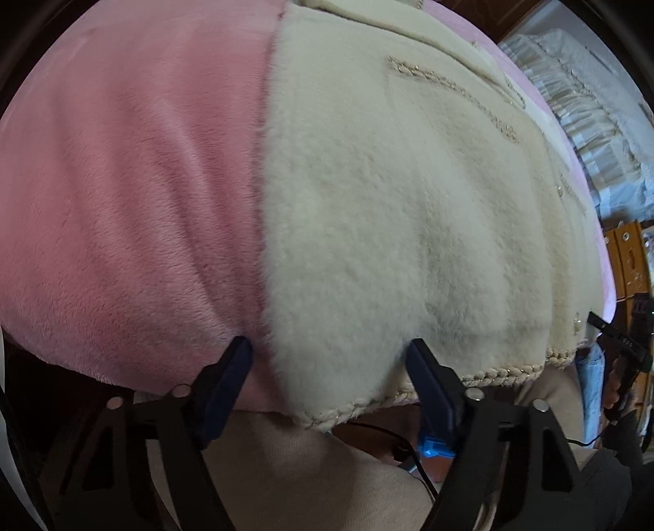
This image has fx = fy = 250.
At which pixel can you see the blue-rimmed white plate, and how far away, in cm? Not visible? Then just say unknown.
unknown
